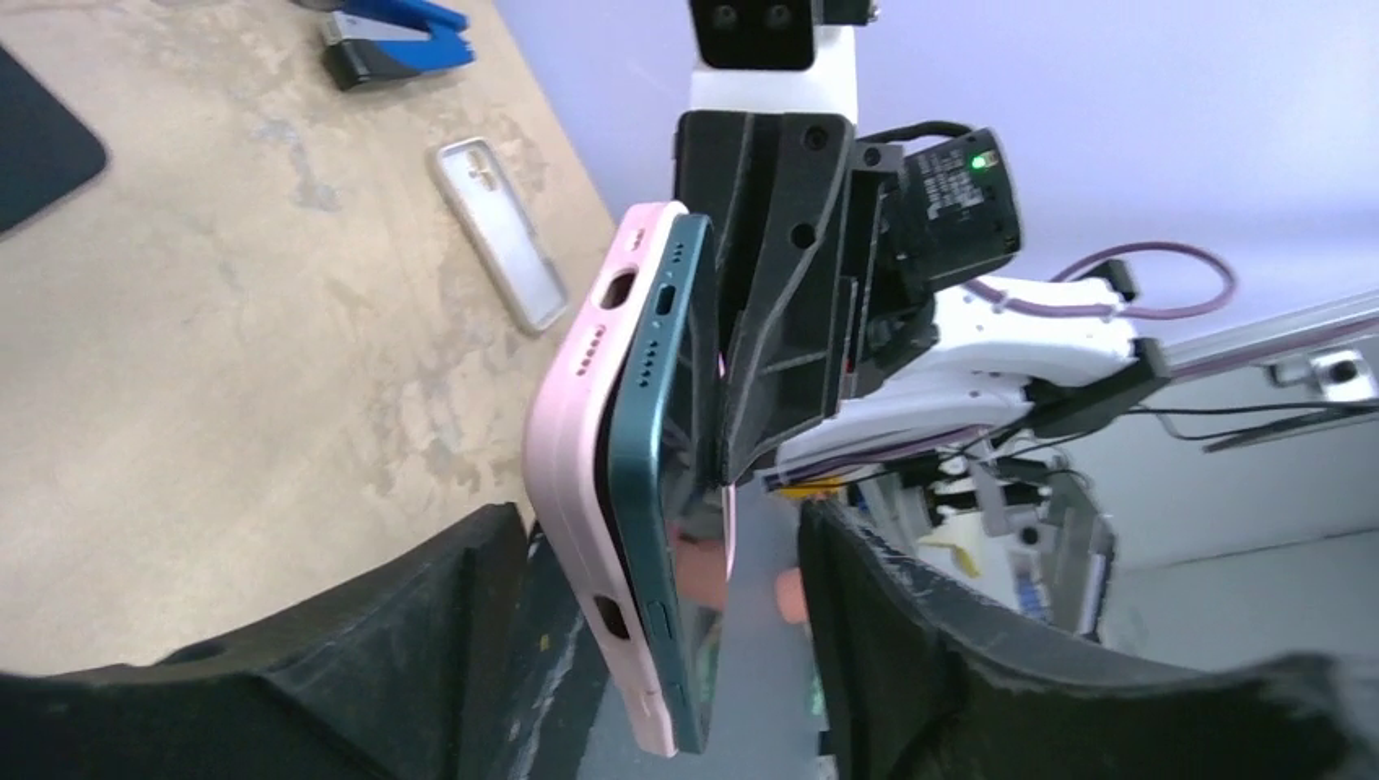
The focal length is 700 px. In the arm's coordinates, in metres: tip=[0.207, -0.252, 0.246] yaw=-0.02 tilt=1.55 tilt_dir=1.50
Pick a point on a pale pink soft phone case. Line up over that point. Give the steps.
Pale pink soft phone case: at (561, 421)
Going straight down, the gripper lands at: (663, 514)
Gap right in the picture ~ -0.047 m
Gap up in the picture ~ -0.012 m, ignoring height (the point only appears above the landing spot because of the viewpoint)
Picture right, in the arm's axes = (cos(yaw), sin(yaw)) = (cos(-0.02), sin(-0.02)) = (1.000, -0.020)
Picture up, in the arm's axes = (-sin(yaw), cos(yaw)) = (0.020, 1.000)
Move = gap right * picture right + gap up * picture up = -0.047 * (1.000, -0.020) + (-0.012) * (0.020, 1.000) = (-0.047, -0.011) m
Goal = tip + move = (0.207, -0.252) + (-0.047, -0.011) = (0.160, -0.263) m
Distance to move = sqrt((-0.047)**2 + (-0.011)**2) = 0.048 m
Lined up to begin with (within 0.02 m)? 0.048 >= 0.02, so no
